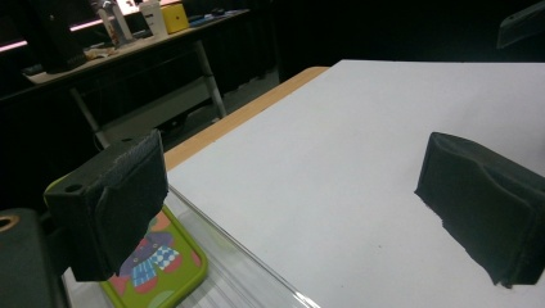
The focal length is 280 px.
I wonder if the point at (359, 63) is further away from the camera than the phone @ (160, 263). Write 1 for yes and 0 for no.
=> 1
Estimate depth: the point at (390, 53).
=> 101.0 centimetres.
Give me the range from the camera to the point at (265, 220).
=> 29.6 centimetres.
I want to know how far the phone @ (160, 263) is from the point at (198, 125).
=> 195.5 centimetres.
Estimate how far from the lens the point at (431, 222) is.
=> 25.0 centimetres.
